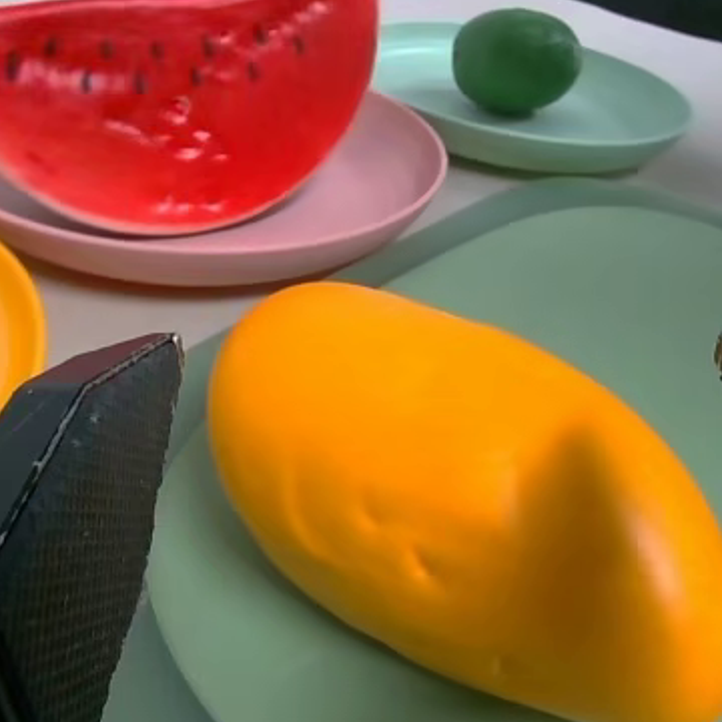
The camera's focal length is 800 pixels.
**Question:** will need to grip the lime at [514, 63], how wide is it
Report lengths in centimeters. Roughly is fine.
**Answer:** 6 cm.

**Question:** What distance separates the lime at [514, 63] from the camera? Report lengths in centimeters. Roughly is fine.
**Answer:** 39 cm.

